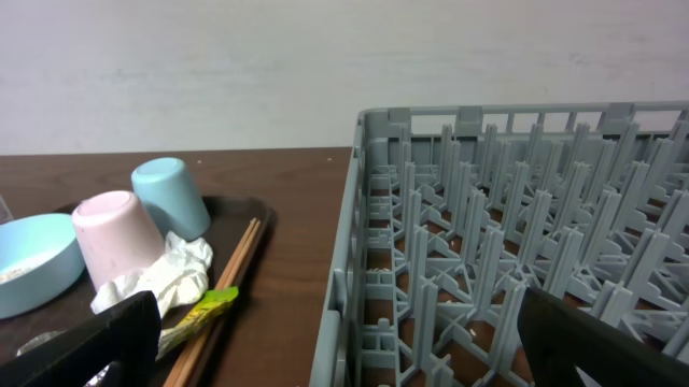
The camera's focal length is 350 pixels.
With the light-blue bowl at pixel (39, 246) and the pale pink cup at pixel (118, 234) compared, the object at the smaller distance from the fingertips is the pale pink cup.
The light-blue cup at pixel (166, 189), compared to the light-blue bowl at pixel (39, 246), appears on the right side in the image.
